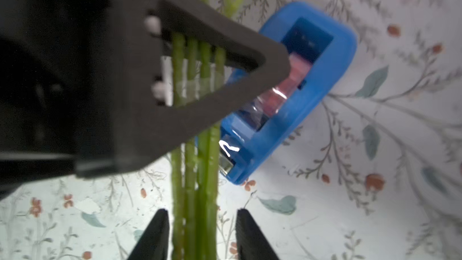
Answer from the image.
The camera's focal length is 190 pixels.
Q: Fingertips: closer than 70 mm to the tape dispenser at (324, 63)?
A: no
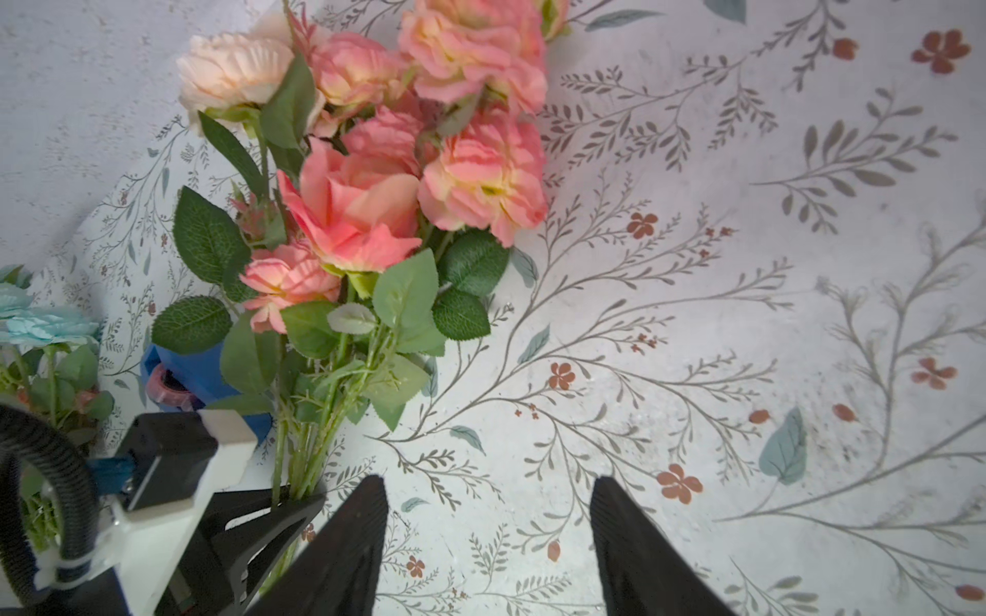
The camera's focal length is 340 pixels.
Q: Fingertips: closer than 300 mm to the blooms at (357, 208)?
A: yes
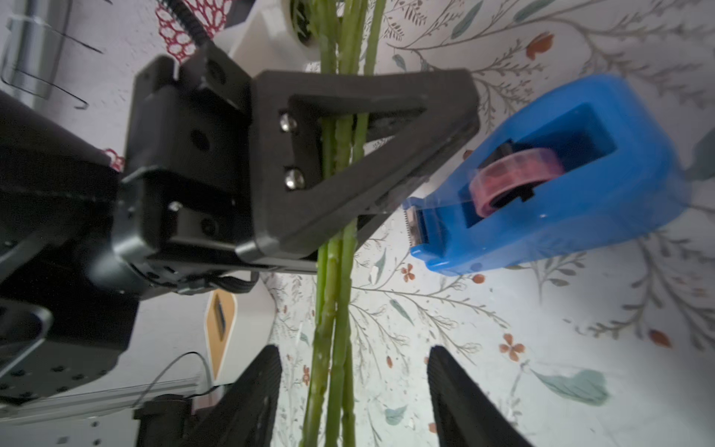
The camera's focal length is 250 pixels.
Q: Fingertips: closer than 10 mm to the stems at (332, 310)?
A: no
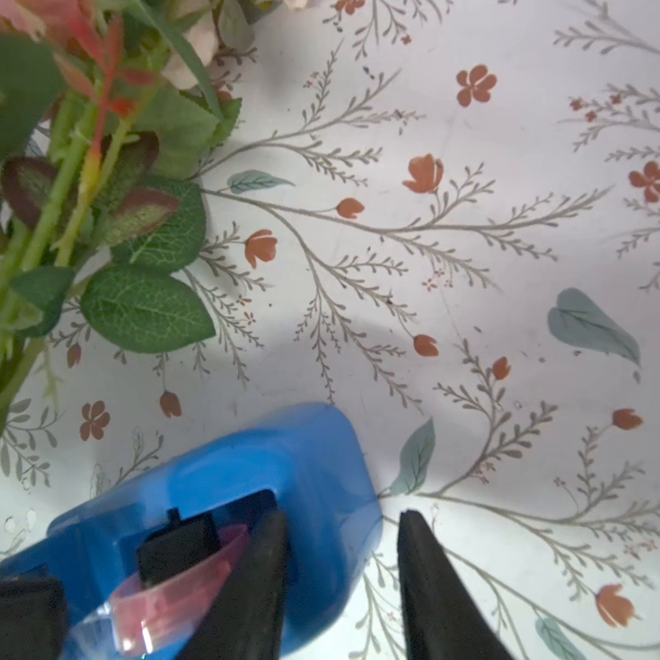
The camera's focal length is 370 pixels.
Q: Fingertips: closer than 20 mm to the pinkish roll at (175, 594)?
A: no
